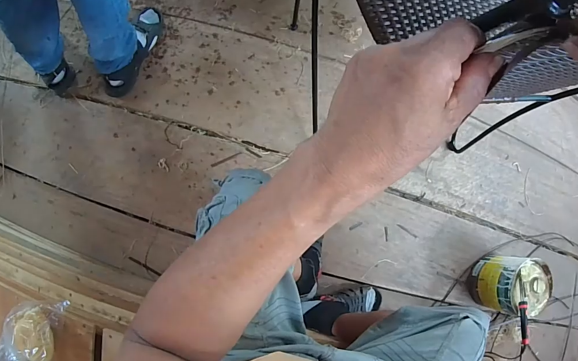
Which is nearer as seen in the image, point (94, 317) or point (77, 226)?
point (94, 317)

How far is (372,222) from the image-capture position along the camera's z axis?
3.015 feet

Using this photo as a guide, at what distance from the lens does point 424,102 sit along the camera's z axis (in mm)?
167

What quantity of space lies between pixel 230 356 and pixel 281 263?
0.27 m

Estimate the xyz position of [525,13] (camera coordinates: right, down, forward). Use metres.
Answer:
(0.119, -0.096, 0.144)

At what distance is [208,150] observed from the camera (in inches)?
35.92

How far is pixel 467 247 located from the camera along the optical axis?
943mm

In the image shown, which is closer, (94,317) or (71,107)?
(94,317)

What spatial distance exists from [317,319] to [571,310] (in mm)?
1015

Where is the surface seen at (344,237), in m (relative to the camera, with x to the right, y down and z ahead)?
(0.144, 0.149, 0.908)

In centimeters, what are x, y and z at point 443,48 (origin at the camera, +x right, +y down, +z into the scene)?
(7.5, -7.1, 16.1)

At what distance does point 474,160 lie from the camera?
97.6cm

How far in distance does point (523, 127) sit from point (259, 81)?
34.69 inches

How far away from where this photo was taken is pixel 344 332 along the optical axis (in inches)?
27.66

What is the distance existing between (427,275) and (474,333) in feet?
1.30

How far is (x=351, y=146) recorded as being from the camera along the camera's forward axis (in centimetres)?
19.3

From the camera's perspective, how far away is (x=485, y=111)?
40.29 inches

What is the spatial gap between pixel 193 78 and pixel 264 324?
70.3cm

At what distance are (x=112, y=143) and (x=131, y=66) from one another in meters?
0.22

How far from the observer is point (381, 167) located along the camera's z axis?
19.1 cm
